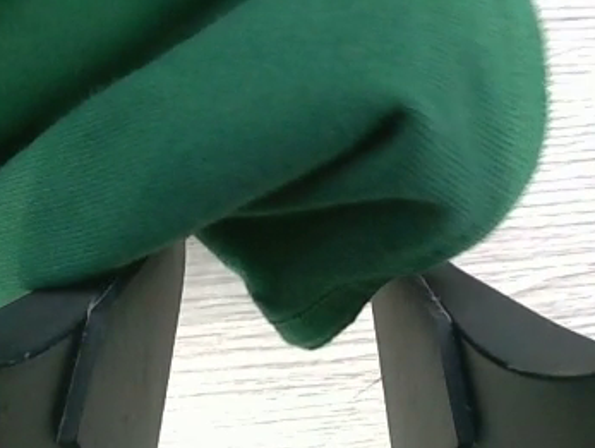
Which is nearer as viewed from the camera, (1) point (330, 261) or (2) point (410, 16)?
(2) point (410, 16)

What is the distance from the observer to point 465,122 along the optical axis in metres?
0.10

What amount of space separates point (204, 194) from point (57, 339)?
0.03m

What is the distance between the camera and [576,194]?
17.1cm

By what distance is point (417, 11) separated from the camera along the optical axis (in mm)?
98

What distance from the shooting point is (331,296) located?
13.0 cm

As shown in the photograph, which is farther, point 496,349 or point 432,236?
point 432,236

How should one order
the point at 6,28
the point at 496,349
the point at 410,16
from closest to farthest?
the point at 496,349
the point at 410,16
the point at 6,28

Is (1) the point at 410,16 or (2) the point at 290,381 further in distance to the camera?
(2) the point at 290,381

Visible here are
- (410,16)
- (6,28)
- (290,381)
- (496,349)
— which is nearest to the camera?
(496,349)

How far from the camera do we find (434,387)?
3.54 inches

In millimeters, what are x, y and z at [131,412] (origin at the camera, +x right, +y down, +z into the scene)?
(-25, 29, 105)

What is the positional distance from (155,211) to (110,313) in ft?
0.06

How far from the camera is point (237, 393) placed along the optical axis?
0.605 ft

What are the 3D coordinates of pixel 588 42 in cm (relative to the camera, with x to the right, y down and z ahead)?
(6.7, -4.2, 15.2)

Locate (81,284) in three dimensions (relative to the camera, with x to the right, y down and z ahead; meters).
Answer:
(-0.033, 0.009, 0.103)

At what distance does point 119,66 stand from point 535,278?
120 millimetres

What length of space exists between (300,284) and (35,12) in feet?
0.23

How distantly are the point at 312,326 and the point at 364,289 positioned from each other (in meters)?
0.02

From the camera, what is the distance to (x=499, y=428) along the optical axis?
65 millimetres

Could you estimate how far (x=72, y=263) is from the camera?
10.5cm

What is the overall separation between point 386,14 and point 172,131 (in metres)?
0.04

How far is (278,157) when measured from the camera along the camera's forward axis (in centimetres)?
9.9
